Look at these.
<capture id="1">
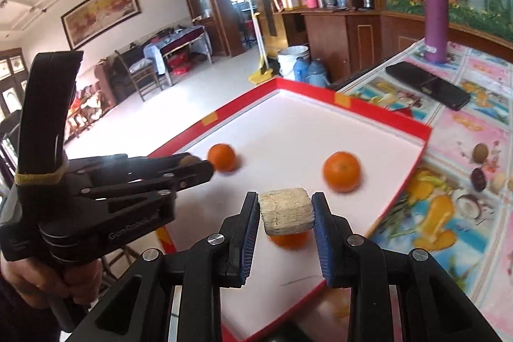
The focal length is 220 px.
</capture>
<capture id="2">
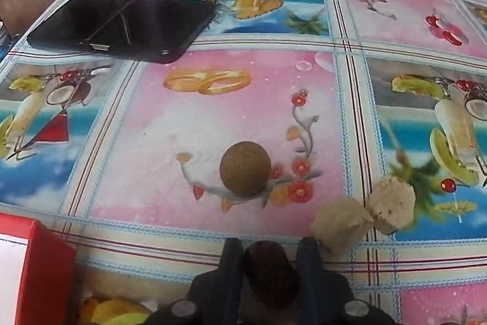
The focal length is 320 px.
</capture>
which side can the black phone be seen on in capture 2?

left

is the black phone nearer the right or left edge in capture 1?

right

